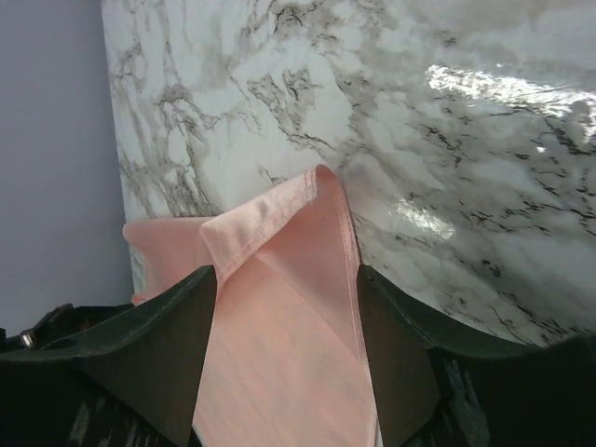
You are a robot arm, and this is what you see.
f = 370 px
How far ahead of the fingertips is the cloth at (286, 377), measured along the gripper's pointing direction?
1.4cm
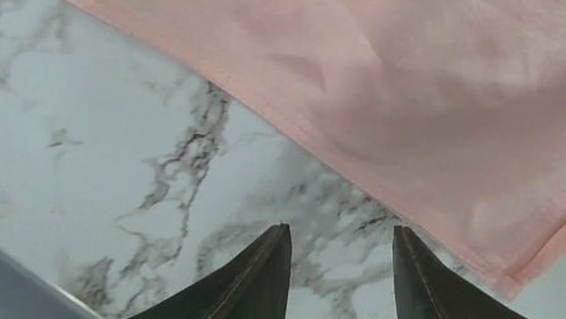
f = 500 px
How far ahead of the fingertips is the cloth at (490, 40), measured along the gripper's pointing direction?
7.6cm
